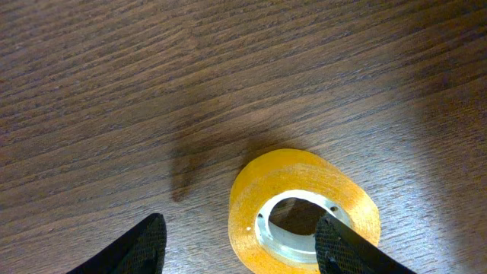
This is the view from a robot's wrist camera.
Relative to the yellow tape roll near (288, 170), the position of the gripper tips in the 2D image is lower.
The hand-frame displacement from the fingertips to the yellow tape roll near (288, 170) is 1.6 cm right, 2.5 cm up and 0.1 cm forward.
